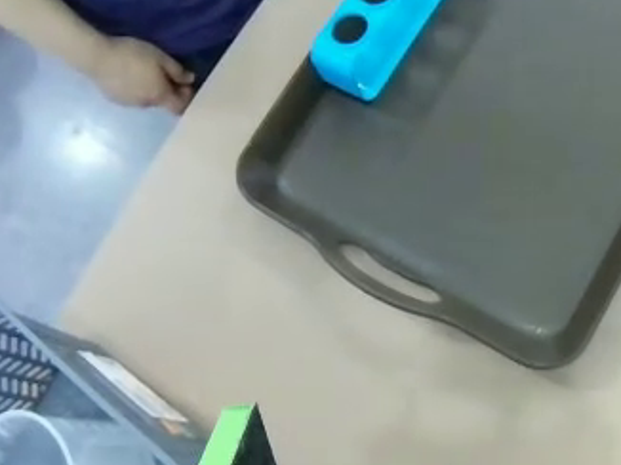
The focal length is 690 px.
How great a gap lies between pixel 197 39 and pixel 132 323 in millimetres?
329

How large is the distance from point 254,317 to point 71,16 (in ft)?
1.243

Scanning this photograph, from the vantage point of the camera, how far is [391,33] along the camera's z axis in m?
0.500

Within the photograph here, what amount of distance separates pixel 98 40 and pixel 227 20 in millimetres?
139

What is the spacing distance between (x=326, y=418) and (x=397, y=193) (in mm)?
171

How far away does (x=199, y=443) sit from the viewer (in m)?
0.464

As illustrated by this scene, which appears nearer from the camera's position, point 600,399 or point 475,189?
point 600,399

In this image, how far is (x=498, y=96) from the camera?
50.0 cm

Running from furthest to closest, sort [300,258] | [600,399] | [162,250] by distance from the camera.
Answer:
[162,250], [300,258], [600,399]

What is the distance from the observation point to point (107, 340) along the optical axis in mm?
554

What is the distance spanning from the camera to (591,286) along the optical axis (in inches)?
17.44

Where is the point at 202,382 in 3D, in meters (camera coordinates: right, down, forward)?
(-0.084, 0.114, 0.519)

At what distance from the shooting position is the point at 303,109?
540mm

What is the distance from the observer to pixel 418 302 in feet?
1.486

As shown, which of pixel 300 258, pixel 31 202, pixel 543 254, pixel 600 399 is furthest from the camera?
pixel 31 202

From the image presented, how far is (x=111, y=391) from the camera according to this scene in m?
0.436

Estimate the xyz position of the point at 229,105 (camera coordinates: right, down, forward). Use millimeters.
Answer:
(-69, -106, 576)

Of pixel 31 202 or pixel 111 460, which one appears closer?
pixel 111 460

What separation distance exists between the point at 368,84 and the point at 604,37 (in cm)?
18.8

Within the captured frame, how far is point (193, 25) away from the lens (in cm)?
69.9

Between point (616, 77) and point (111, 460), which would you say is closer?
point (111, 460)

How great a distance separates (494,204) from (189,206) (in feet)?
0.801

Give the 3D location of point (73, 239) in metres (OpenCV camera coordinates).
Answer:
(-0.612, 0.019, 1.716)
